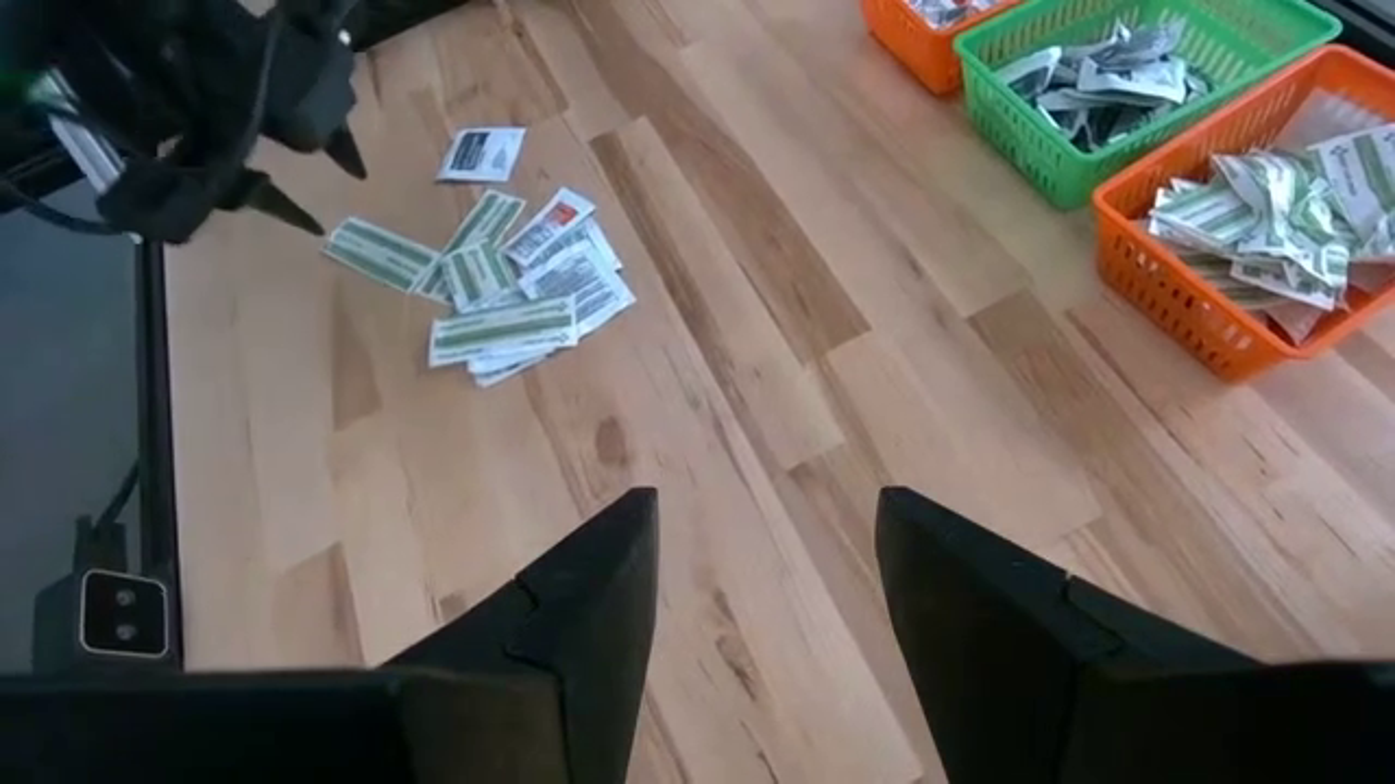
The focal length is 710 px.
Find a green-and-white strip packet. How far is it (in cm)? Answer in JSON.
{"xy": [535, 325], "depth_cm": 41.4}
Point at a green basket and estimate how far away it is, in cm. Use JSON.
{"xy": [1247, 35], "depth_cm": 38.0}
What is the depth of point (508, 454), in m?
0.386
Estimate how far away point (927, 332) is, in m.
0.374
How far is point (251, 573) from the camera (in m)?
0.380
